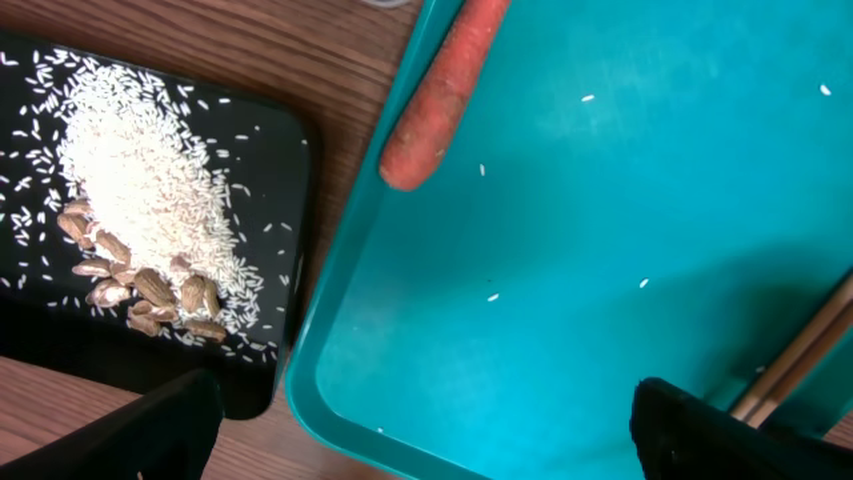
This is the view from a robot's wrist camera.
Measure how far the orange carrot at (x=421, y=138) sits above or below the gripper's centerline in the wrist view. up: 0.026 metres
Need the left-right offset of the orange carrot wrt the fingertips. left: 0.002 metres
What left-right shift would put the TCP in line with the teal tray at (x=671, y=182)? right: 0.126 metres
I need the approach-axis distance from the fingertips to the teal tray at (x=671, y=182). 0.143 metres
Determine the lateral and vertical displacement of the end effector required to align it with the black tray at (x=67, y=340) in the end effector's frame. left: 0.231 metres and down: 0.106 metres
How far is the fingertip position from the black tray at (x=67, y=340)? 0.294 metres
